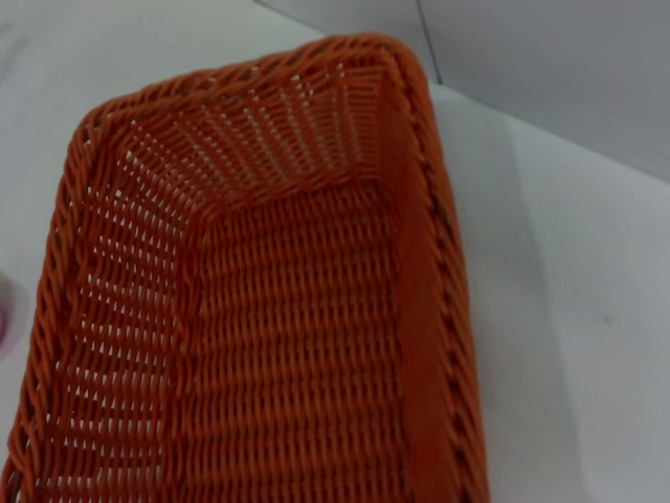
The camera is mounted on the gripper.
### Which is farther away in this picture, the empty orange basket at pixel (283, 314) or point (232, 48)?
point (232, 48)

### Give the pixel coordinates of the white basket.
not found

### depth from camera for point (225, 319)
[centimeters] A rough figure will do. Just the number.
39

